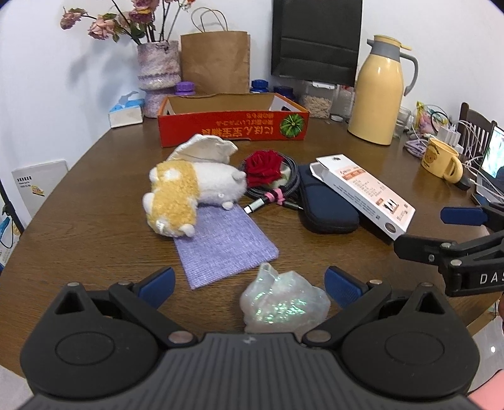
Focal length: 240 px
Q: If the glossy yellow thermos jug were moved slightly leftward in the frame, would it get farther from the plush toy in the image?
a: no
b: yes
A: a: no
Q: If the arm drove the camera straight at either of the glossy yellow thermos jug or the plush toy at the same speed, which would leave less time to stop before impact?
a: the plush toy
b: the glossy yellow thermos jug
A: a: the plush toy
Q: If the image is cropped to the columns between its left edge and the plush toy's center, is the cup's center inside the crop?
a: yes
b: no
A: b: no
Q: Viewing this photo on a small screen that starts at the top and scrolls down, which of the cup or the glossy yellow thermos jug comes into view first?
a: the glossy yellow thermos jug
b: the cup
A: a: the glossy yellow thermos jug
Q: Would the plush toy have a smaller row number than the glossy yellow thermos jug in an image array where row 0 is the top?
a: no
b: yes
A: a: no
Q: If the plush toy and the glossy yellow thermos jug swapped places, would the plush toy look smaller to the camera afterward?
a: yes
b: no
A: a: yes
